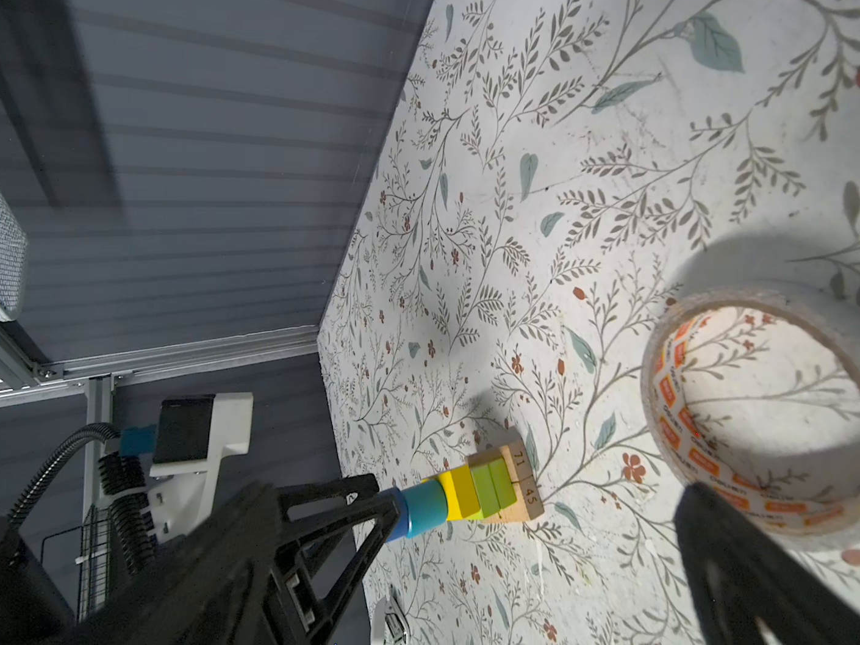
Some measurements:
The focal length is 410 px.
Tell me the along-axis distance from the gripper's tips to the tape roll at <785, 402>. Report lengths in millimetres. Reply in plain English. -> The tape roll at <785, 402> lies ahead of the gripper tips, along the gripper axis, by 63mm.
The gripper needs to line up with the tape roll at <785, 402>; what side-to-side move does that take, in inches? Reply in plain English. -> The lateral move that lines the hand up with the tape roll at <785, 402> is 5.0in to the right.
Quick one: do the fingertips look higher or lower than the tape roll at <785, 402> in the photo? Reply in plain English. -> The fingertips are lower in the photo.
